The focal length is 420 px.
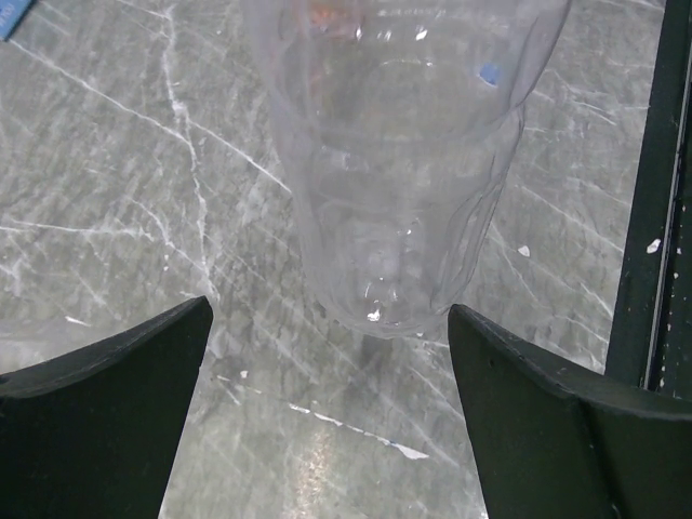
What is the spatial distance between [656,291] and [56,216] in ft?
1.739

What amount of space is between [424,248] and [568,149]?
0.508ft

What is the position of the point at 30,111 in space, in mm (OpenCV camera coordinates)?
(-344, -165, 458)

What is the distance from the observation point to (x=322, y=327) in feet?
1.114

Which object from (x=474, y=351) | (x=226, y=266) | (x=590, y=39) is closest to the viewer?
(x=474, y=351)

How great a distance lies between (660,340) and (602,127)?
185 millimetres

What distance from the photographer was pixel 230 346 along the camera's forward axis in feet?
1.127

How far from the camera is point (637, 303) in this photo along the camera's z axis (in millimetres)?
318

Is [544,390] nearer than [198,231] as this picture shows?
Yes

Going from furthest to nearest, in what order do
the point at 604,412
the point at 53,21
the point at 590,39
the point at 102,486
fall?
1. the point at 53,21
2. the point at 590,39
3. the point at 102,486
4. the point at 604,412

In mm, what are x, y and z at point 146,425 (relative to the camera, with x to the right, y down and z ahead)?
(-49, 40, 103)

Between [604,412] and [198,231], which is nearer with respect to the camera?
[604,412]

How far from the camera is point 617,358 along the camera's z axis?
1.008ft

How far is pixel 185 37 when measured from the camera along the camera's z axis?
0.466 metres

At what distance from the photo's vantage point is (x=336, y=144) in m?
0.387

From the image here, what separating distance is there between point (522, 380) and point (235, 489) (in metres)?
0.283

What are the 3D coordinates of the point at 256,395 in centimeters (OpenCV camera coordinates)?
(-6.8, 10.3, 32.8)

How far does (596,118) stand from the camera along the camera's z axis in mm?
369

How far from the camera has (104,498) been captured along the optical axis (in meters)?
0.087

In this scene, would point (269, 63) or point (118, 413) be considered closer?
point (118, 413)

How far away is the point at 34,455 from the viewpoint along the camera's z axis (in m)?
0.065

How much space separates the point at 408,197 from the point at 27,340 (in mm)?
356

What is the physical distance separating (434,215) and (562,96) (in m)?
0.169
